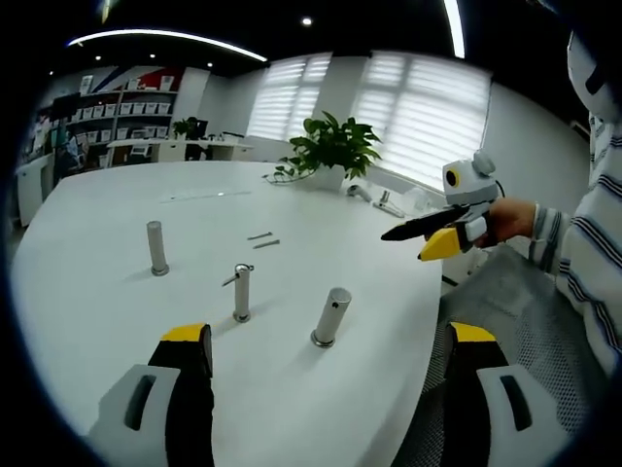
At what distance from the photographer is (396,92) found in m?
2.057

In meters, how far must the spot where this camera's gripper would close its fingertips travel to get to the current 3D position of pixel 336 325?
0.066

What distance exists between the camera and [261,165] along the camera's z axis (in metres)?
1.135

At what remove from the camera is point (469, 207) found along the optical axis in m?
0.220

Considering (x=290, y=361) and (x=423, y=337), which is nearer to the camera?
(x=290, y=361)

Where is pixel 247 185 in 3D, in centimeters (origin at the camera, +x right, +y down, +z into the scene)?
(-26.4, -17.7, 65.3)

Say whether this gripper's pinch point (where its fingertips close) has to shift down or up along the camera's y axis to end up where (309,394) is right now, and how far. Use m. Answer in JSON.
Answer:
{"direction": "down", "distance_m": 0.071}

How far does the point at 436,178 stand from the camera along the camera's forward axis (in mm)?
2062

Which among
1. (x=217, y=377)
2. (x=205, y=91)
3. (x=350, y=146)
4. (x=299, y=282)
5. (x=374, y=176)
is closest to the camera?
(x=217, y=377)

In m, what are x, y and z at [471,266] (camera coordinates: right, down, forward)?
(1.381, 0.270, 1.567)

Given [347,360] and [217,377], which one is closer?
[217,377]

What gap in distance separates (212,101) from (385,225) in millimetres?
5642

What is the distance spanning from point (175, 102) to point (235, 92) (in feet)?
5.094

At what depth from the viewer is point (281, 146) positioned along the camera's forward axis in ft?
10.687

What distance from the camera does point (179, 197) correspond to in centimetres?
41.6

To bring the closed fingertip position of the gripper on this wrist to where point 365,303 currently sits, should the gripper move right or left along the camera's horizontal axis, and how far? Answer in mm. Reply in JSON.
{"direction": "right", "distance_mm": 53}

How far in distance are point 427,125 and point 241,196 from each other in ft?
7.787

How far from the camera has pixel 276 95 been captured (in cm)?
318.4

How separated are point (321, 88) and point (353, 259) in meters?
3.262

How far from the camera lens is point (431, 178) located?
6.868 feet

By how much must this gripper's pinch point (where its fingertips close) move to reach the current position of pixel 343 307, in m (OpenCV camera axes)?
(0.012, 0.001, 0.051)

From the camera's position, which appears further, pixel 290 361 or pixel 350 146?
pixel 350 146

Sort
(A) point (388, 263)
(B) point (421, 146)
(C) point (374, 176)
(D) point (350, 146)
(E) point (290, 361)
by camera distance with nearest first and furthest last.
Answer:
(E) point (290, 361), (A) point (388, 263), (D) point (350, 146), (B) point (421, 146), (C) point (374, 176)

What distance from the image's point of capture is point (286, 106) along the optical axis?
3094mm

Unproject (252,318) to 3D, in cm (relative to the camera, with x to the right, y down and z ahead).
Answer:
(-7.6, 8.4, 19.3)

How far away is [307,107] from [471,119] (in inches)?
95.89

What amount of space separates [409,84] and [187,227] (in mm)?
2852
